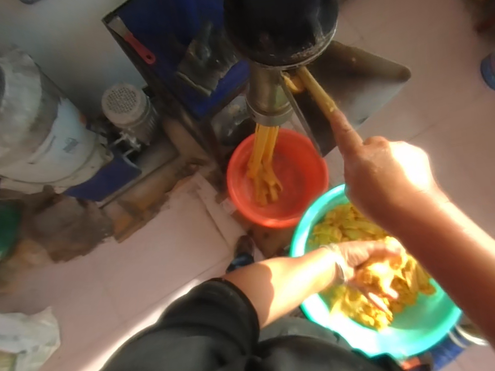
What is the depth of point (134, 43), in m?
0.707
